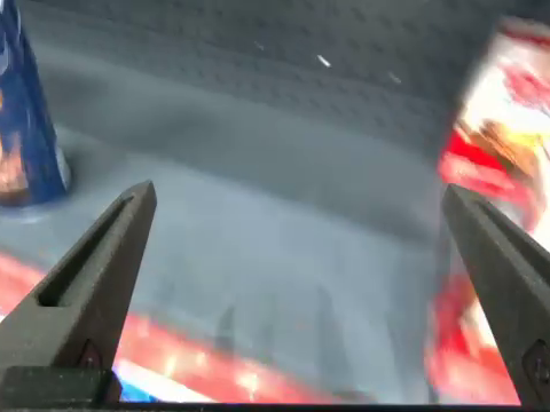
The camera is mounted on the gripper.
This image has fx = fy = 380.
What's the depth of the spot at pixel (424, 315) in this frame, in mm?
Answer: approximately 265 millimetres
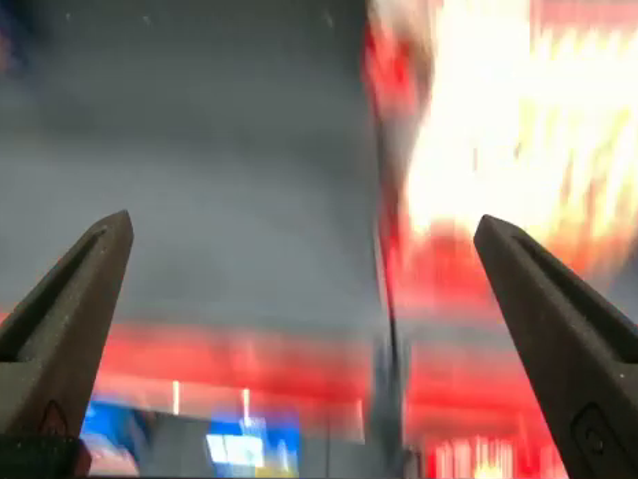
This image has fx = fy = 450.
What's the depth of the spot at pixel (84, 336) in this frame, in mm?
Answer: approximately 87 millimetres
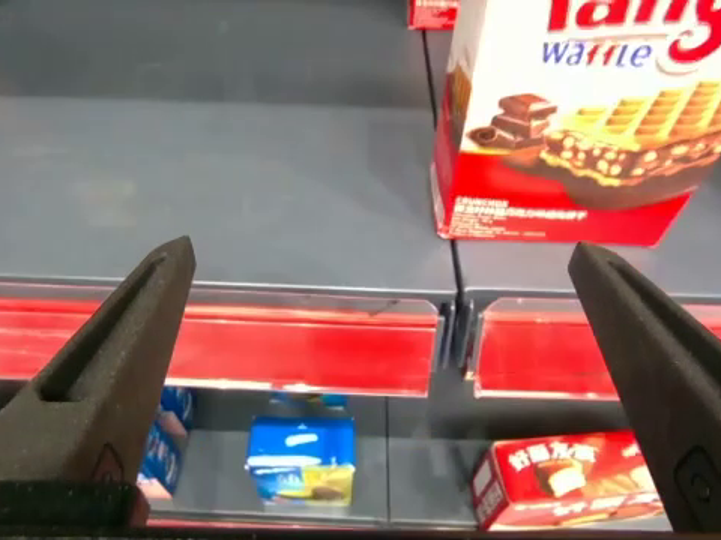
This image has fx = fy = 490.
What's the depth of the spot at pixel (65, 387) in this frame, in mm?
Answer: approximately 78 millimetres
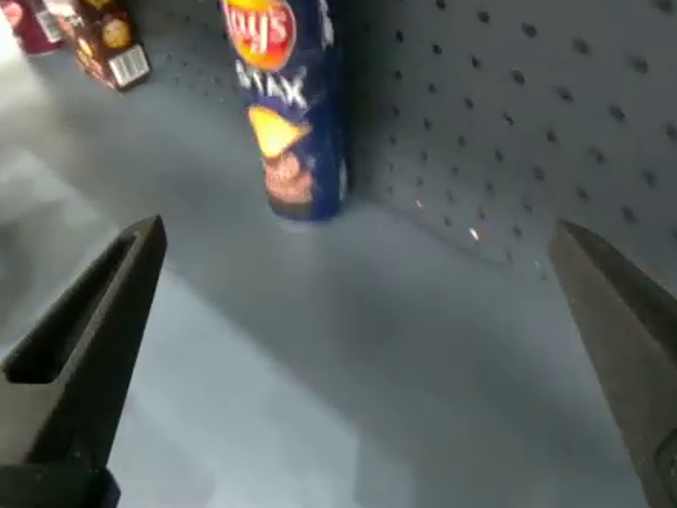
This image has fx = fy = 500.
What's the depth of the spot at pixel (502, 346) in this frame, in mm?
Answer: approximately 338 millimetres
